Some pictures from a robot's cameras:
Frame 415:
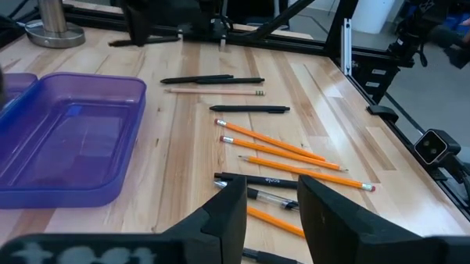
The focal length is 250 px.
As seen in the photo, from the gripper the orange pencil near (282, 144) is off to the right.
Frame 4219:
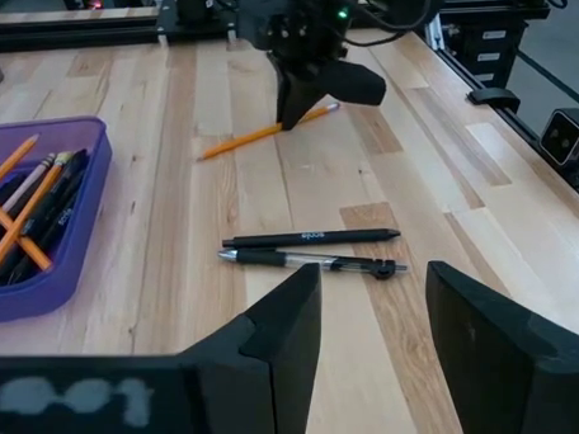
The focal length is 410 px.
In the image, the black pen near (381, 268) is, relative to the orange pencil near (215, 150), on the right.
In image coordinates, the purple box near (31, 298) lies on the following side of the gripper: left.
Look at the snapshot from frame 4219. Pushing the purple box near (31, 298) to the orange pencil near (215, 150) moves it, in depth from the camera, farther
